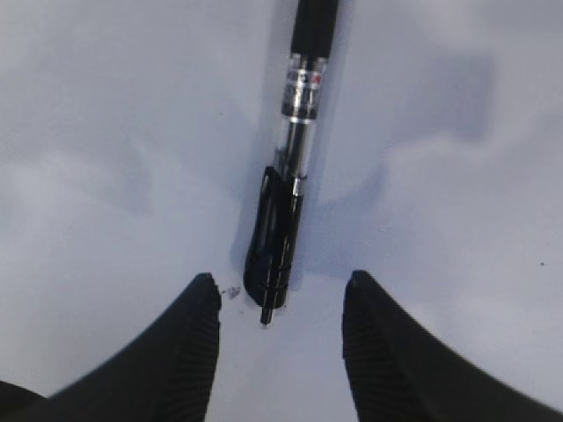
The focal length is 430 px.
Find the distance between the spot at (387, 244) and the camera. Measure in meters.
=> approximately 0.156 m
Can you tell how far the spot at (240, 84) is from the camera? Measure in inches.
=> approximately 5.3 in
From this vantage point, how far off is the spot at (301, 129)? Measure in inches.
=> approximately 5.2 in
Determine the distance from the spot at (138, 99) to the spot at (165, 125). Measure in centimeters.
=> approximately 1.1 cm
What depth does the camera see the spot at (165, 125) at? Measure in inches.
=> approximately 5.4 in
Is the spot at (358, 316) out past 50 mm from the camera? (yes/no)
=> yes
